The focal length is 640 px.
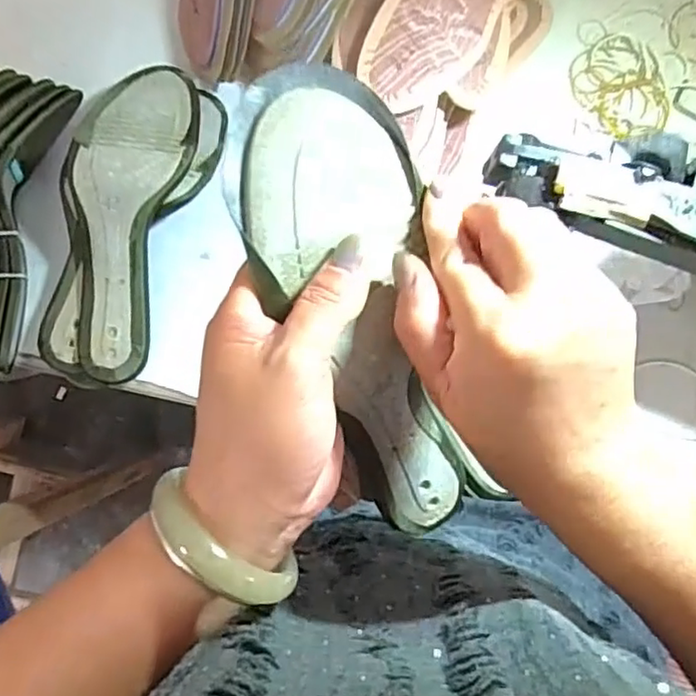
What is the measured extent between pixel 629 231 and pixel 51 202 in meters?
0.442

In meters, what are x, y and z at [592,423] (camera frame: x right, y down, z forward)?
(0.092, 0.028, 0.240)

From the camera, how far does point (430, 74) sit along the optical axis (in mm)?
470

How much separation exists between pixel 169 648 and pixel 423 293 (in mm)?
170

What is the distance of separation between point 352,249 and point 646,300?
15.18 inches

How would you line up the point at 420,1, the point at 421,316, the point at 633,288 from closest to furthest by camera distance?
the point at 421,316 → the point at 420,1 → the point at 633,288

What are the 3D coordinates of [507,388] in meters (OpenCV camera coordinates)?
(0.058, 0.015, 0.231)

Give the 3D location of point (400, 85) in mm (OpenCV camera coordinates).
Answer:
(39, -193, 468)

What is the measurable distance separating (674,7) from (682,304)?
26.3cm

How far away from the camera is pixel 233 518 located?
239mm

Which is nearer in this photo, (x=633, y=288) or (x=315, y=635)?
(x=315, y=635)

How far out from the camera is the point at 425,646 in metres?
0.254

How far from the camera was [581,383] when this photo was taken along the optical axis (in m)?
0.232

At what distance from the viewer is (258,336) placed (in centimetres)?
25.0

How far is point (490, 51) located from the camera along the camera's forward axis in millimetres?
491

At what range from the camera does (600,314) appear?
0.785ft

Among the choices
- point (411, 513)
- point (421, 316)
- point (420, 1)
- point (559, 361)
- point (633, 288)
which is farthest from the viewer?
point (633, 288)

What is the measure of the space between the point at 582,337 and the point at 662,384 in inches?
15.20

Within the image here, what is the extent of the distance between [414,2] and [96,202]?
28.3 cm

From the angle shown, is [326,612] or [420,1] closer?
[326,612]

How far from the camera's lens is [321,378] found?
0.793 feet

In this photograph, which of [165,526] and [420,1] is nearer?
[165,526]

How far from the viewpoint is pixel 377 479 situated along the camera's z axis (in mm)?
351
